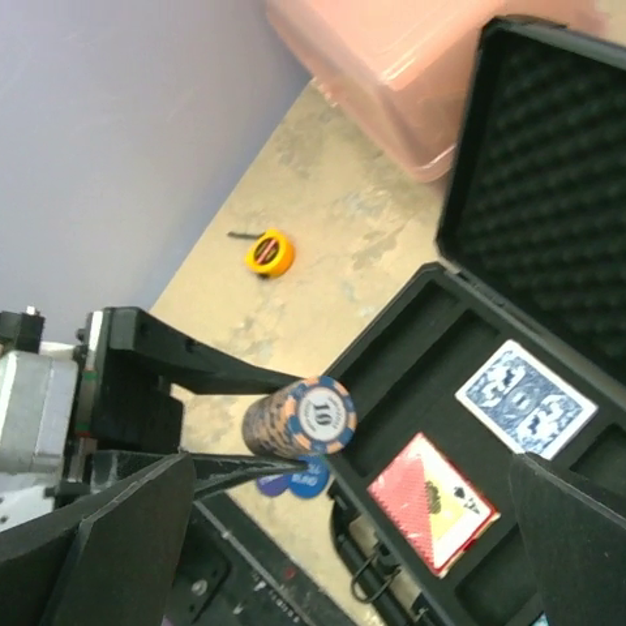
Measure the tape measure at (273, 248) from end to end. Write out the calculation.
Physical size ≈ 5.9 cm
Edges: (263, 275), (280, 231)
Size in the image = sqrt((280 - 263)^2 + (275 - 231)^2) = 47 px
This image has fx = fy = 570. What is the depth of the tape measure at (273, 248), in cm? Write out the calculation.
Depth = focal length * physical size / size in the image = 570 * 5.9 / 47 = 71.6 cm
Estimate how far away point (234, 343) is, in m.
0.702
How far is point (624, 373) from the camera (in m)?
0.422
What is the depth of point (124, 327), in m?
0.263
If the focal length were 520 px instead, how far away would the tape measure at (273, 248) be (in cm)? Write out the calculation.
Depth = focal length * physical size / size in the image = 520 * 5.9 / 47 = 65.3 cm
